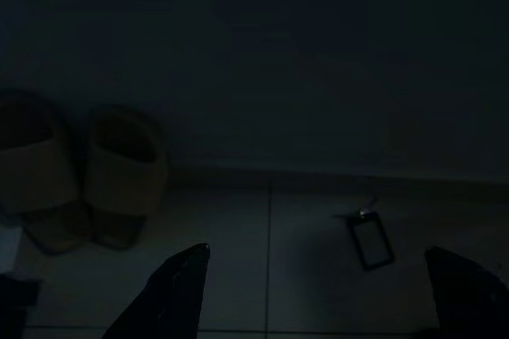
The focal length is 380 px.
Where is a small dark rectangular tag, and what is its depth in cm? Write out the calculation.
Location: (372, 240)
Edges: (359, 212), (380, 266)
Apparent span = sqrt((380 - 359)**2 + (266 - 212)**2) = 58 px
True span ~ 11.0 cm
Distance from the camera = focal length * true span / apparent span = 380 * 11.0 / 58 = 72.1 cm
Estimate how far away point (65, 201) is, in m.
0.514
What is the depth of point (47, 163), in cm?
48.2
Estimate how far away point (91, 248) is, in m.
0.652
